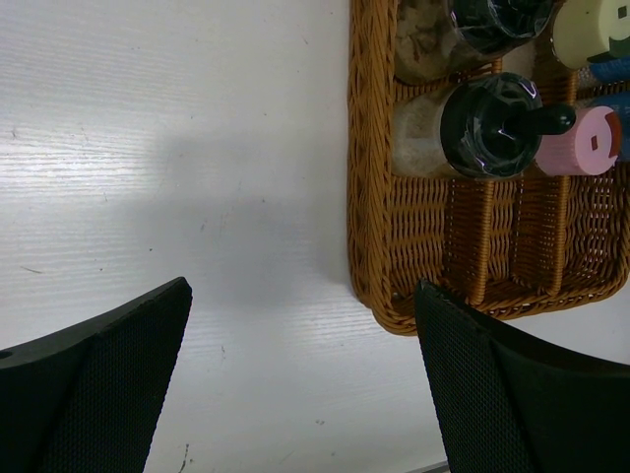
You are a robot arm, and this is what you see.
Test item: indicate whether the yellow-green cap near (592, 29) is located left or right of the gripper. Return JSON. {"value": "right"}
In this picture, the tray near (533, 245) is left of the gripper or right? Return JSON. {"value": "right"}
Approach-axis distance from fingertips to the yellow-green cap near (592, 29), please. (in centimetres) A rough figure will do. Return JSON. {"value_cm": 18}
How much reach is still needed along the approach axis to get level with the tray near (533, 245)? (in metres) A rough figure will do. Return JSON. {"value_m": 0.15}
